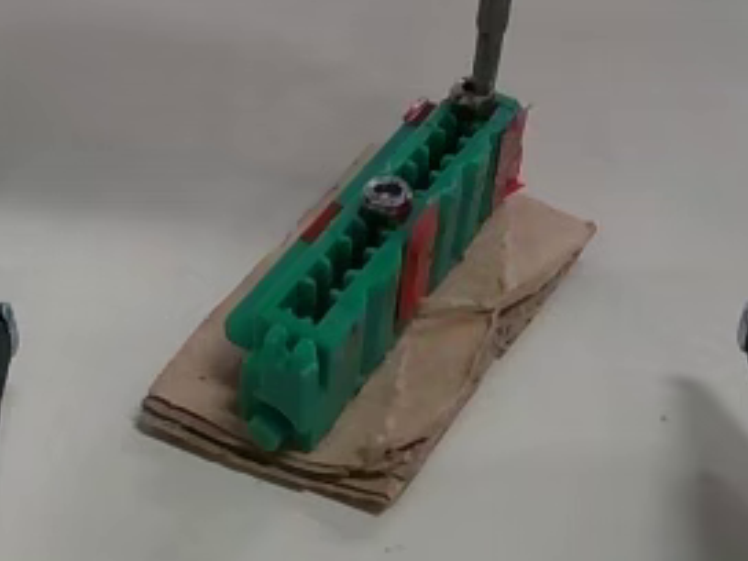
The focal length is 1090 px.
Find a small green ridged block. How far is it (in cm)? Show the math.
Location: (317, 323)
Endpoints: (317, 219), (419, 298)
Span in pixels = sqrt((419 - 317)^2 + (298 - 219)^2) = 129 px
Actual span ≈ 1.3 cm
Depth = focal length * actual span / span in pixels = 1090 * 1.3 / 129 = 11.0 cm
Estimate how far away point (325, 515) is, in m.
0.100
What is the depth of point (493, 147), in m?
0.120
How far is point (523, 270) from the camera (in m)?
0.121
